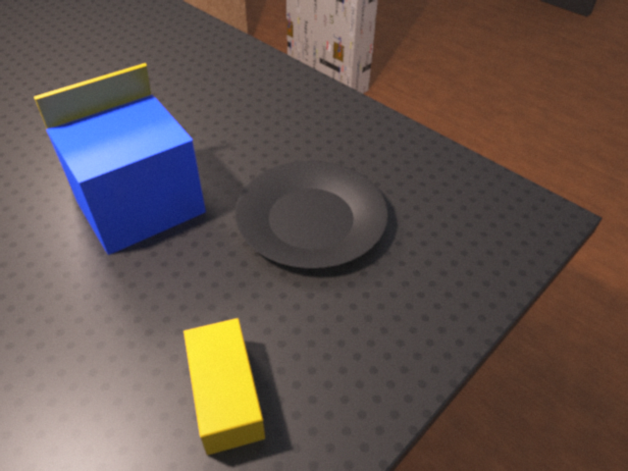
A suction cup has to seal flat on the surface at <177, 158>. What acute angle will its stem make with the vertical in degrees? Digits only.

90

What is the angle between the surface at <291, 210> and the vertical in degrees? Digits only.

90

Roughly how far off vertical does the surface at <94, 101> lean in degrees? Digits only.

11

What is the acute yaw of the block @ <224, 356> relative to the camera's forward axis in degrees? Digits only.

17

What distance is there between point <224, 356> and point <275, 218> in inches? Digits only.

8.5

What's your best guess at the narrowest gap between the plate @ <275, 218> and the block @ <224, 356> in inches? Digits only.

3.7

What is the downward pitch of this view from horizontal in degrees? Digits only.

47

